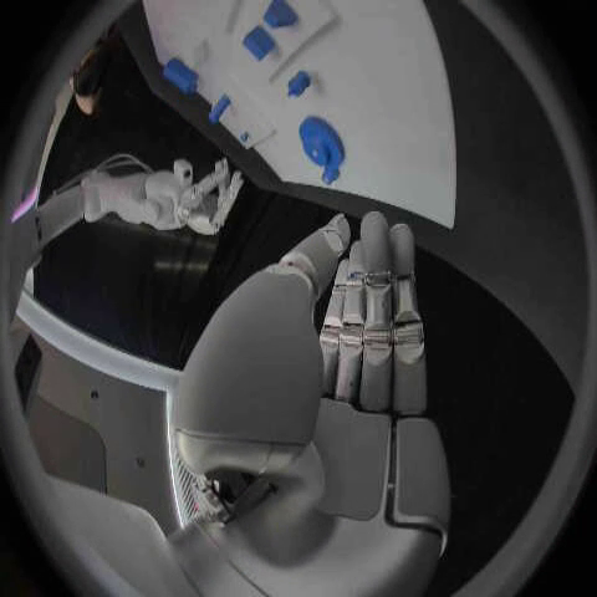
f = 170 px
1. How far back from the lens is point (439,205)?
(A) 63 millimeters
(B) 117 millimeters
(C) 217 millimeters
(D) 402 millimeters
(B)
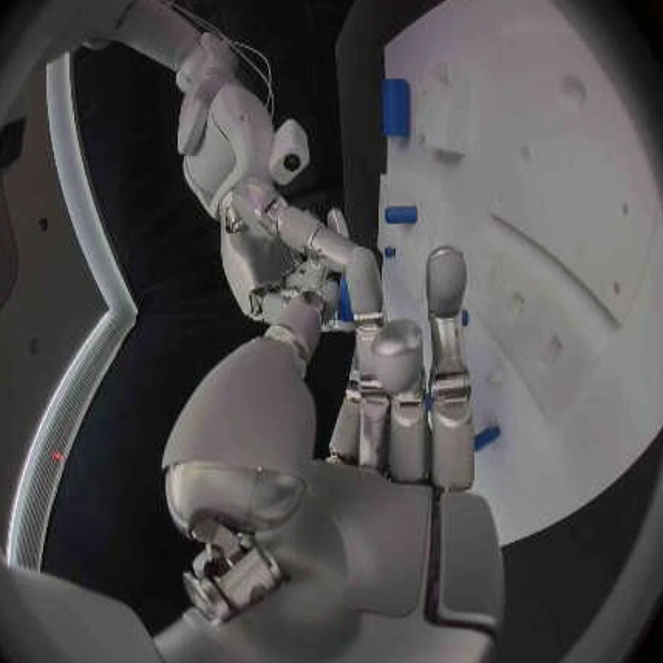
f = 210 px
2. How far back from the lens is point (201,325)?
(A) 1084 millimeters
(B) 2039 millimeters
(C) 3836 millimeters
(A)
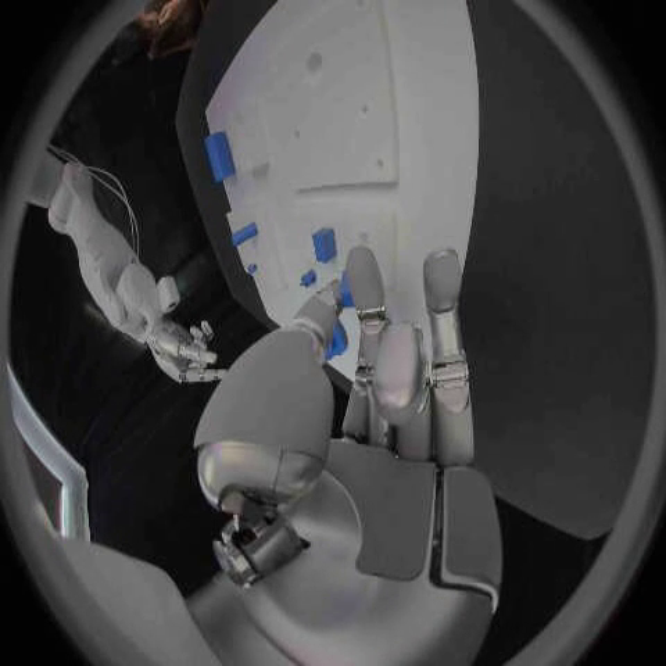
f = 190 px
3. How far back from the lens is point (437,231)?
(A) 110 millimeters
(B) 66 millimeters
(A)
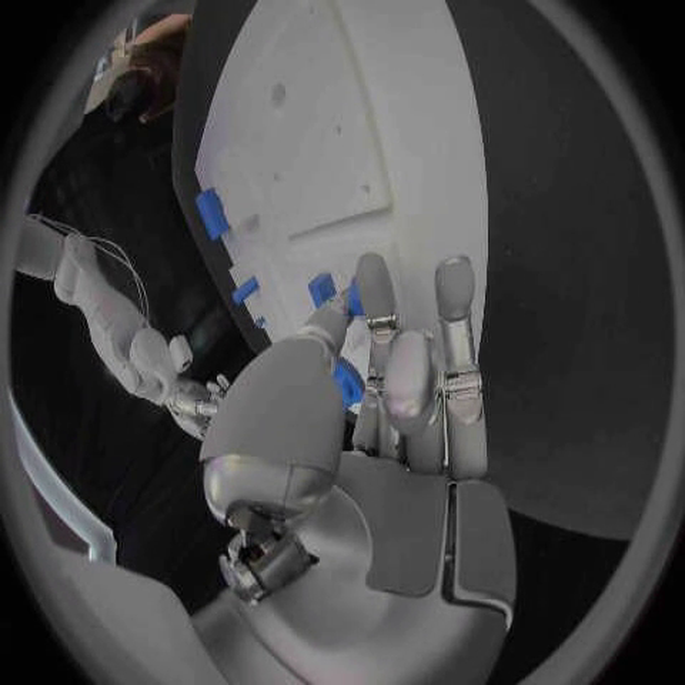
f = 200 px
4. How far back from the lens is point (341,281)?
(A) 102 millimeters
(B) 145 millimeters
(B)
